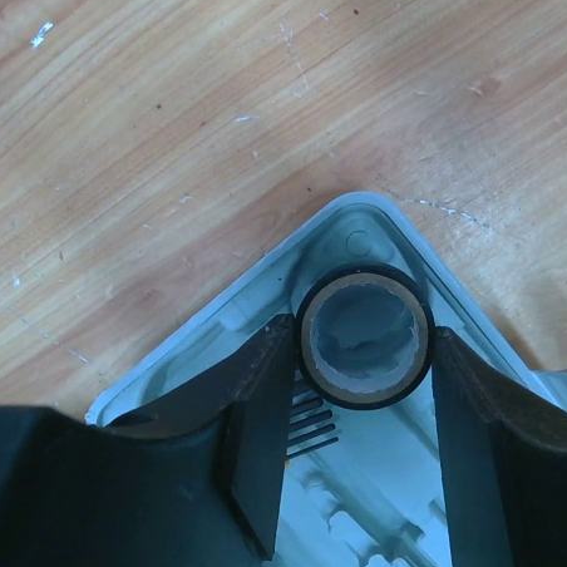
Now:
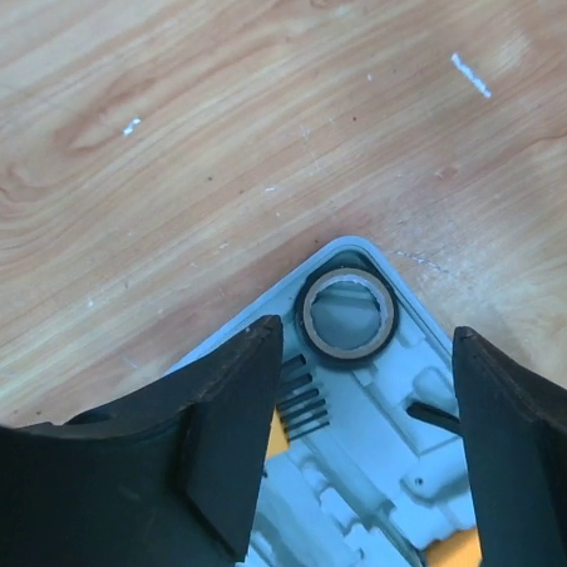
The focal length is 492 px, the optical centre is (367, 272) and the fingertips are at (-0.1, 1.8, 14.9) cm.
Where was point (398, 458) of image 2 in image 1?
[424, 476]
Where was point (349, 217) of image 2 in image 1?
[353, 154]
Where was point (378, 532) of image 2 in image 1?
[401, 563]
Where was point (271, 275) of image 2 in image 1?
[250, 236]
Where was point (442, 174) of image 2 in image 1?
[480, 90]
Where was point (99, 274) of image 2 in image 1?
[24, 242]
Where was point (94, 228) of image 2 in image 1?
[10, 180]
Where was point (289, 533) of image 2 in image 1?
[294, 561]
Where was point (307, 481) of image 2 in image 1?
[314, 501]
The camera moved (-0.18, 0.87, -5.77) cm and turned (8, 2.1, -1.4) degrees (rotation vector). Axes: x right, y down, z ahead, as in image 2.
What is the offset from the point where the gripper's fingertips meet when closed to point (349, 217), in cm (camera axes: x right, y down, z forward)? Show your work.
In image 1: (353, 154)
Lens distortion: small
Corrected for the turn = (353, 154) rotated by (-8, -2.1, 1.4) degrees = (337, 224)
Disparity in x = 337 - 349 = -12 px
Pixels from centre = 337 - 367 = -30 px
Depth = (focal length · move right - pixels from centre · move ahead) / disparity = (492 · (-0.18) - (-30) · (-5.77)) / (-12) = (-88.56 - 173.1) / (-12) = -261.66 / (-12) = 21.8 cm
Right of the camera = (x - centre x) · depth / focal length = (349 - 367) · 21.8 / 492 = -0.8 cm
Down from the camera = (y - centre y) · depth / focal length = (217 - 272) · 21.8 / 492 = -2.4 cm
From the fingertips = (right, down, depth) - fingertips = (-0.8, -2.4, 21.8) - (-0.1, 1.8, 14.9) = (-0.7, -4.2, 6.9) cm
Would the fingertips close on that exact spot? no
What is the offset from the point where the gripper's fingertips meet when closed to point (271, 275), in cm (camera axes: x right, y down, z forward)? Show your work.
In image 1: (250, 236)
Lens distortion: small
Corrected for the turn = (250, 236) rotated by (-8, -2.1, 1.4) degrees = (231, 302)
Disparity in x = 231 - 271 = -40 px
Pixels from centre = 231 - 367 = -136 px
Depth = (focal length · move right - pixels from centre · move ahead) / disparity = (492 · (-0.18) - (-136) · (-5.77)) / (-40) = (-88.56 - 784.72) / (-40) = -873.28 / (-40) = 21.8 cm
Right of the camera = (x - centre x) · depth / focal length = (271 - 367) · 21.8 / 492 = -4.3 cm
Down from the camera = (y - centre y) · depth / focal length = (275 - 272) · 21.8 / 492 = 0.1 cm
From the fingertips = (right, down, depth) - fingertips = (-4.3, 0.1, 21.8) - (-0.1, 1.8, 14.9) = (-4.2, -1.7, 6.9) cm
Would the fingertips close on that exact spot? no
